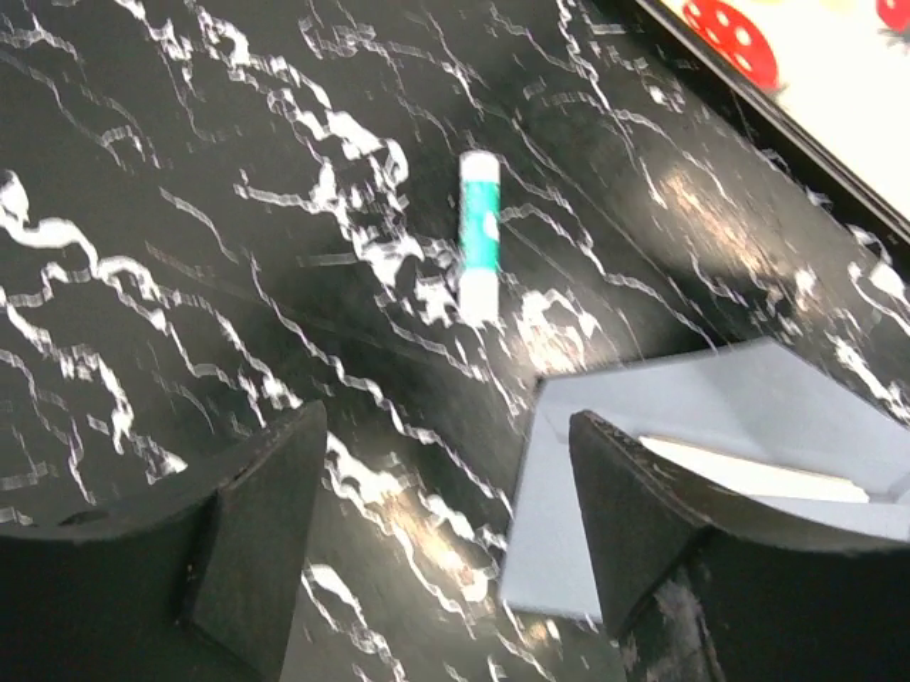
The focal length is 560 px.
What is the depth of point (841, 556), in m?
0.04
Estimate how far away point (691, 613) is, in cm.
7.3
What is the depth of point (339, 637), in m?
0.29
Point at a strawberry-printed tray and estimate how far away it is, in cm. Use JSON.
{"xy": [829, 60], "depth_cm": 30.2}
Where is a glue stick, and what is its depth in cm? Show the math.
Pixel: (478, 166)
Endpoints: (478, 326), (480, 151)
Apparent span = √((480 - 478)² + (326 - 151)²) = 175 px
True span ≈ 9.0 cm
Depth = focal length · true span / apparent span = 560 · 9.0 / 175 = 28.8 cm
